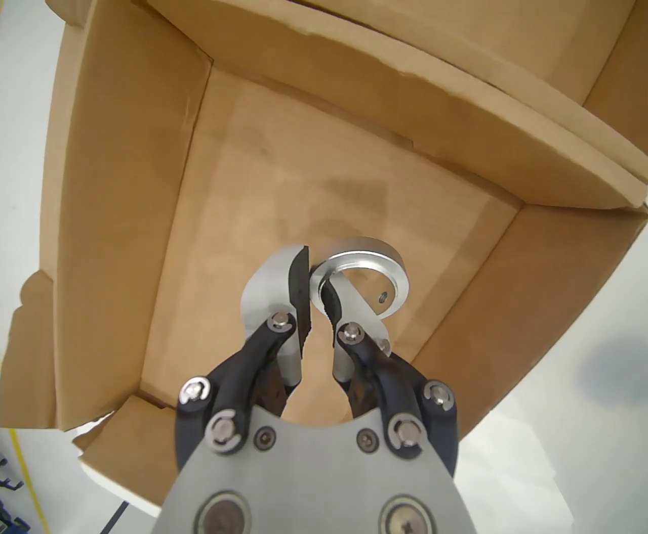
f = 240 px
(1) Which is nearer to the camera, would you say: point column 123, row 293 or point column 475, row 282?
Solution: The closer one is point column 475, row 282.
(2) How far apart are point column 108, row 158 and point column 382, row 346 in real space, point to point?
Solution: ~16.3 cm
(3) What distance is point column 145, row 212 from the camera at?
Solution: 15.4 cm.
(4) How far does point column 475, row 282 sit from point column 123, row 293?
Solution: About 23.8 cm, straight-line.
